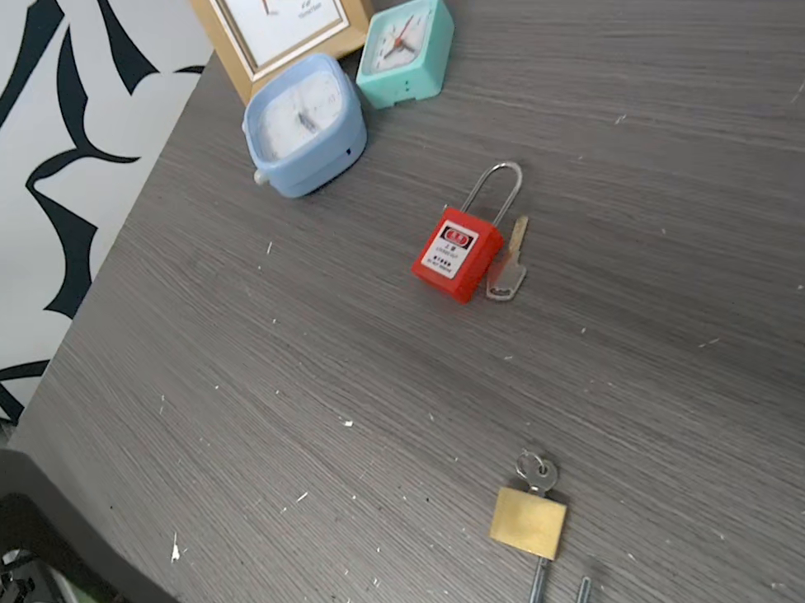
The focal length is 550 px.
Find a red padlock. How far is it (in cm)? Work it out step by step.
Location: (455, 259)
Edge pixels: (444, 208), (503, 241)
Size in the image = sqrt((503 - 444)**2 + (241 - 208)**2) = 68 px
Physical size ~ 4.3 cm
Distance = focal length * physical size / size in the image = 550 * 4.3 / 68 = 34.8 cm
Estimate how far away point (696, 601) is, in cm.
24.6
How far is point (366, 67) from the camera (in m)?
0.422
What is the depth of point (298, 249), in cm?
45.5
